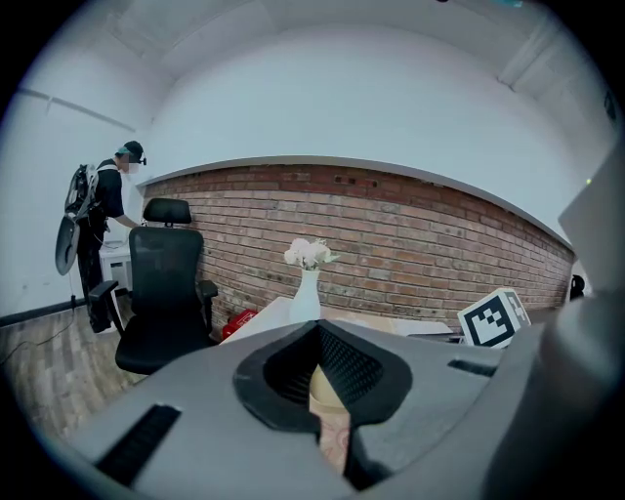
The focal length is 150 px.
Weighing point (x=402, y=154) against point (x=282, y=259) for camera distance, the nearer is point (x=402, y=154).
Point (x=282, y=259) and point (x=400, y=269) sit about 662 mm from each other.
From the viewpoint of this photo, point (x=421, y=234) is 691 mm away.
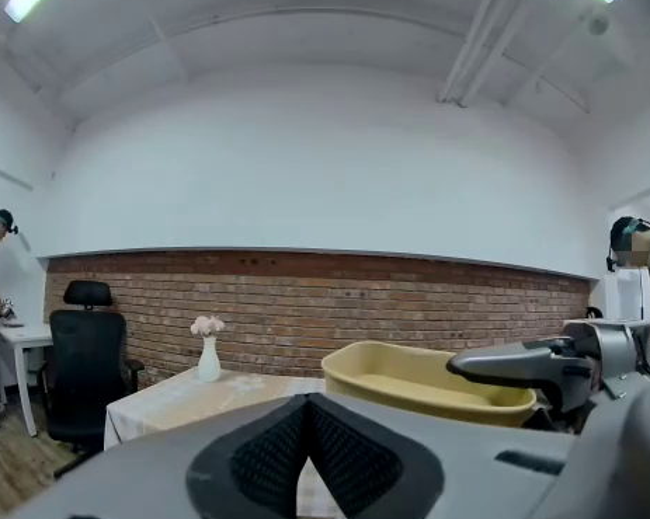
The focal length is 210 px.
Point (x=452, y=157) and point (x=150, y=162) sit about 2167 mm from each other.
From the viewpoint of this photo, point (x=191, y=317) is 1169 mm away.
